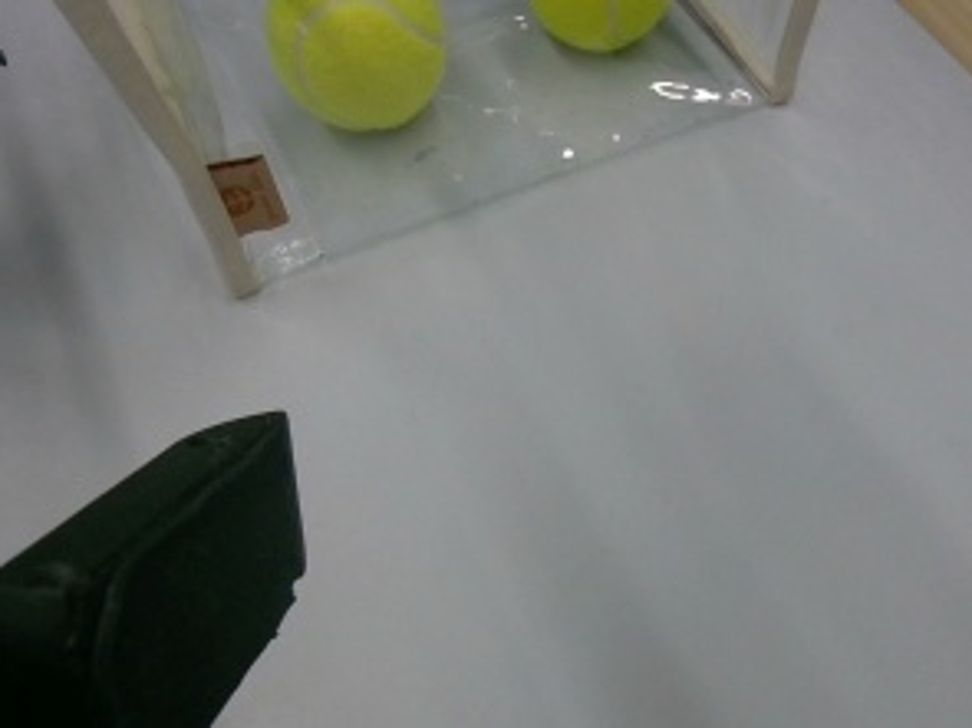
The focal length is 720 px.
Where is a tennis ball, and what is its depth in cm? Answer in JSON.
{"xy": [357, 47], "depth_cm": 25.9}
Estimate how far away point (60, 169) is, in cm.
29.1
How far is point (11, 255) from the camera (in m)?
0.272
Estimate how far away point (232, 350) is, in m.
0.258
